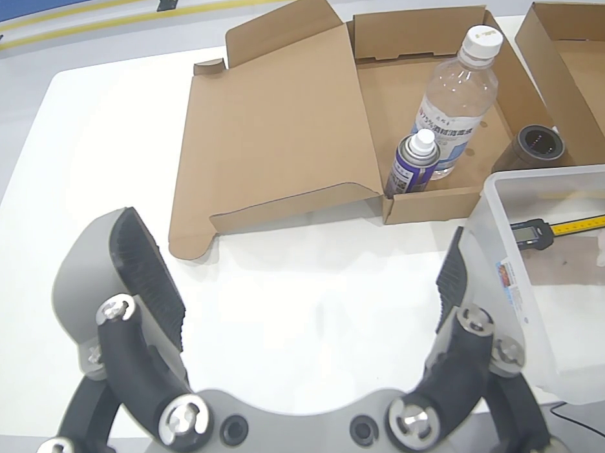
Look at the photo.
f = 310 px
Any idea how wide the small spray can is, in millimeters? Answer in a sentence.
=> I'd say 40 mm.
